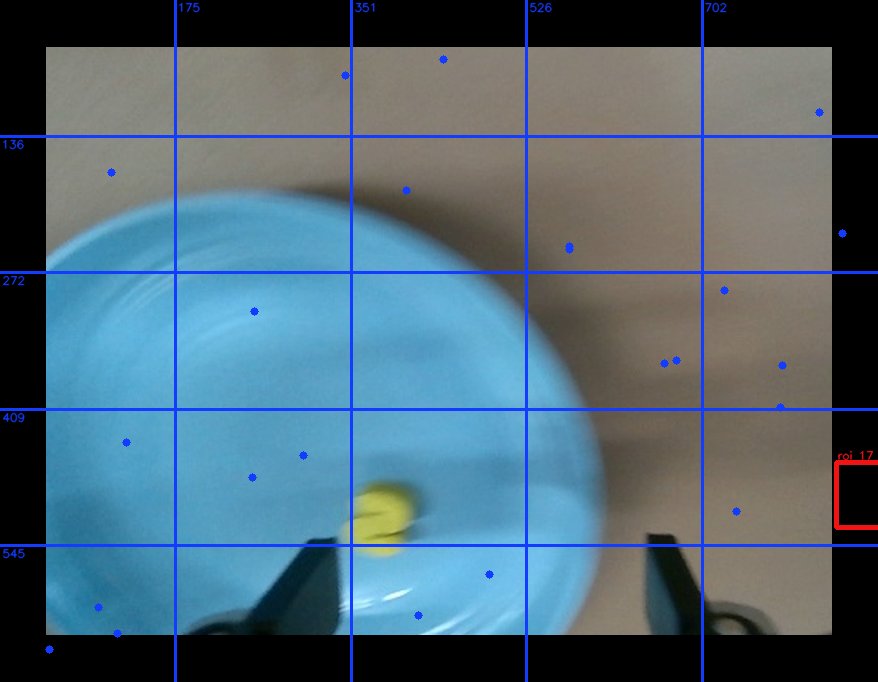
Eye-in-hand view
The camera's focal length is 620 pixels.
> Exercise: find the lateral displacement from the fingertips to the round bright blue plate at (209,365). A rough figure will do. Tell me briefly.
Approximately 9 cm to the left.
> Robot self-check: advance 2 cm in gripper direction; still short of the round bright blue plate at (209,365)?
Yes
